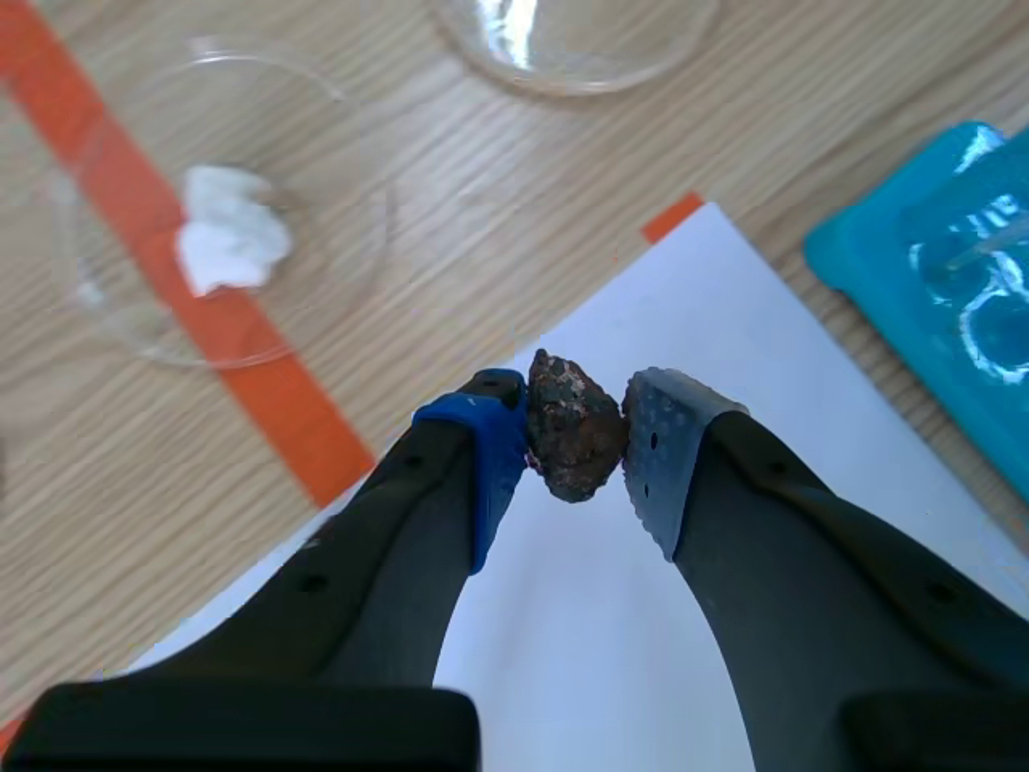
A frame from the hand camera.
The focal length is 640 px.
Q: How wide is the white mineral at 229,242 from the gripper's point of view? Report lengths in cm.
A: about 2.6 cm
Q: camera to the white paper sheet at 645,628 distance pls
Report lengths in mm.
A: about 163 mm
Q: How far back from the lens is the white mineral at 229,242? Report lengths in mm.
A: about 162 mm
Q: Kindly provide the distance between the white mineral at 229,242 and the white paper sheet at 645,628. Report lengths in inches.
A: about 5.8 in
